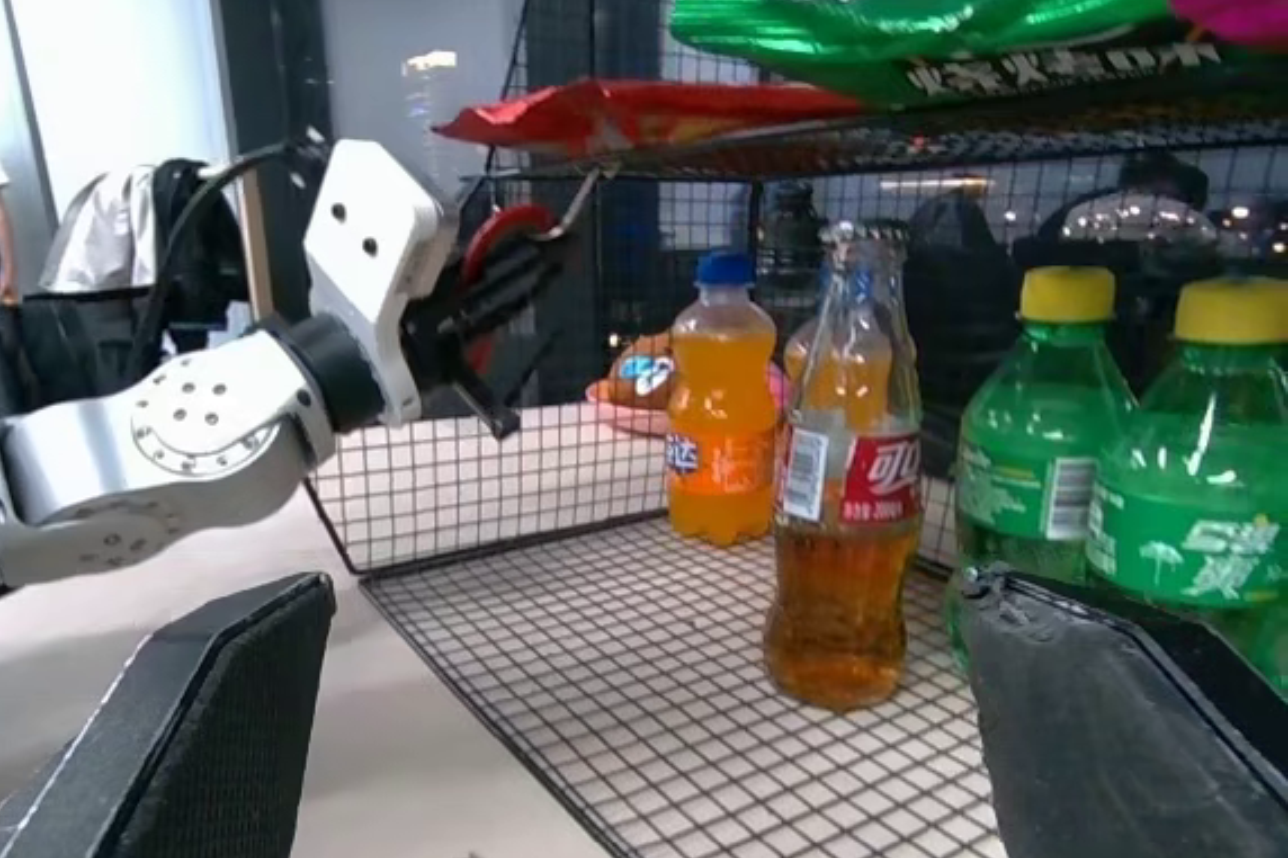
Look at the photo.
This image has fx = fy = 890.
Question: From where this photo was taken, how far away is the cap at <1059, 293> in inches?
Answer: 12 inches

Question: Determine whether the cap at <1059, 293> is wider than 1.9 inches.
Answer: No

